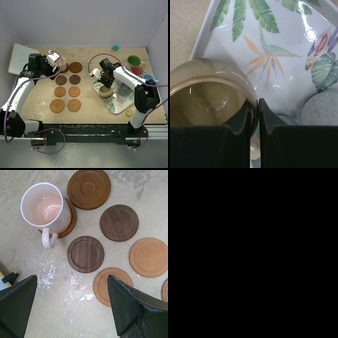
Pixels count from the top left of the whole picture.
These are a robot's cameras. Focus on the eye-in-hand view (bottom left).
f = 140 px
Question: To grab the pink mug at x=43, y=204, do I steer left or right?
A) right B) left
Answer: B)

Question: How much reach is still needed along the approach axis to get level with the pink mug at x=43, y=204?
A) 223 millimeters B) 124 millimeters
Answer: A)

